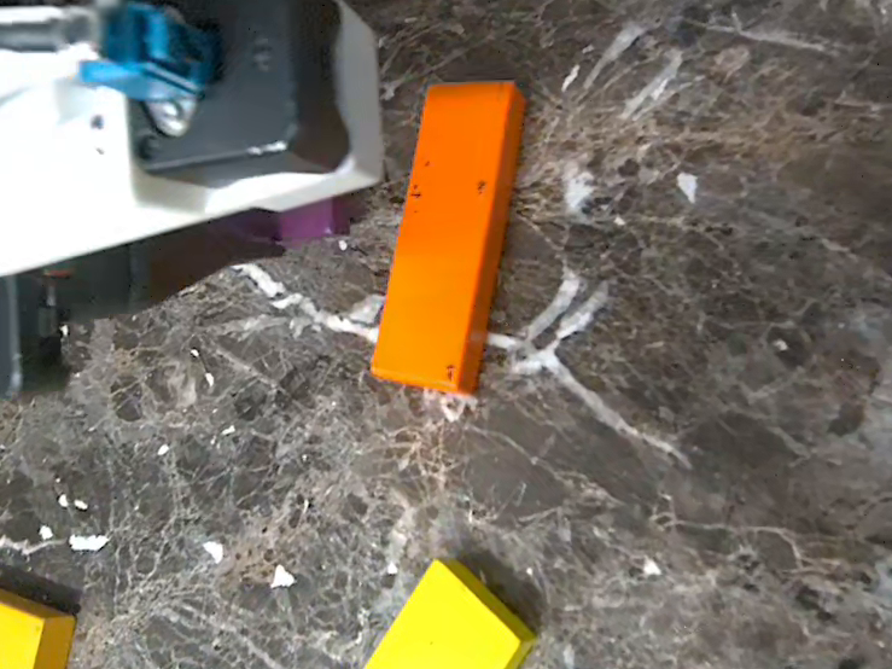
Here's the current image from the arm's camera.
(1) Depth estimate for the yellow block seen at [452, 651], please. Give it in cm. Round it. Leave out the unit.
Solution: 21
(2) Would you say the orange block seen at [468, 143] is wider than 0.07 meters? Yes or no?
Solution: no
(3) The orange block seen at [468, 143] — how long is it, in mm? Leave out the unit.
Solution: 88
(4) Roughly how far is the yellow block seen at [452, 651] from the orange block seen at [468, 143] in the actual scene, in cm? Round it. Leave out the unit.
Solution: 13
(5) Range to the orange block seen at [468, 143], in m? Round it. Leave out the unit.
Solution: 0.25
